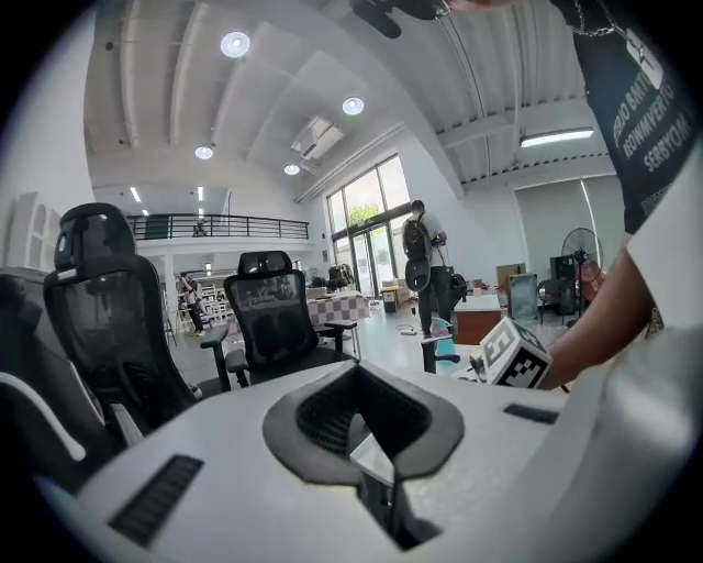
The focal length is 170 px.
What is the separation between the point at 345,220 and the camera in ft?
19.358

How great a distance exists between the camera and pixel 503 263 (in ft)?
9.281

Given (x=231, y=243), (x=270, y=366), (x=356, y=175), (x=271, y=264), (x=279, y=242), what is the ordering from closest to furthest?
1. (x=270, y=366)
2. (x=271, y=264)
3. (x=231, y=243)
4. (x=356, y=175)
5. (x=279, y=242)

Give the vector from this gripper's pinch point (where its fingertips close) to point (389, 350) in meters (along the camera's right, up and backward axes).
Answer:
(0.459, -0.838, -1.877)

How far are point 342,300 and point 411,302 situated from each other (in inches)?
132.06

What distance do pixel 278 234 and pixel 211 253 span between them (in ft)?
8.265

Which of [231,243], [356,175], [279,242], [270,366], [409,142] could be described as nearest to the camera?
[270,366]

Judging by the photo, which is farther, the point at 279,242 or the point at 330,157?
the point at 279,242

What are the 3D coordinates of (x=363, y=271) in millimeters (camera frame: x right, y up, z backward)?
(362, 309, -5699)

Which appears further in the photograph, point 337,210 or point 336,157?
point 337,210

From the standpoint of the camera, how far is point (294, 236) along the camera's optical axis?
6.527m

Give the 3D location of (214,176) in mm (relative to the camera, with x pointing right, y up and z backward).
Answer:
(-4753, 3577, -4194)

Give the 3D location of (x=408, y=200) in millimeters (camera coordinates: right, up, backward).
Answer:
(1577, 2256, -4333)

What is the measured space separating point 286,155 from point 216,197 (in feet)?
9.640

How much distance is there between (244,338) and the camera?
2.672ft

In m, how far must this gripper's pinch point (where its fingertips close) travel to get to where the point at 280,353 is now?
1.027

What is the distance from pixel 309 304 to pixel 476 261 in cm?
369.1

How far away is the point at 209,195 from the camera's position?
14.365ft

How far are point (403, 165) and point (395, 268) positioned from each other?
299.8cm

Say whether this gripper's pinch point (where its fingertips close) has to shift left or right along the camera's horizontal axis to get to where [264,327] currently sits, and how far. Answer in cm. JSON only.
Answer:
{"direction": "left", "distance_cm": 53.7}

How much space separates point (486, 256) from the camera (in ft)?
10.056

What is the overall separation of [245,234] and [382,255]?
4.855 metres

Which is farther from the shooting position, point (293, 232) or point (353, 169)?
point (293, 232)

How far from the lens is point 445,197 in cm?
344.3

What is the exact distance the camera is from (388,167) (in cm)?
456.0

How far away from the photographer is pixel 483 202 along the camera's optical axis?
291.1 cm

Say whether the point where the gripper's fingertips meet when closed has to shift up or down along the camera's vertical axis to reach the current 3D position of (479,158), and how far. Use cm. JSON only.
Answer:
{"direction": "up", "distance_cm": 218.2}
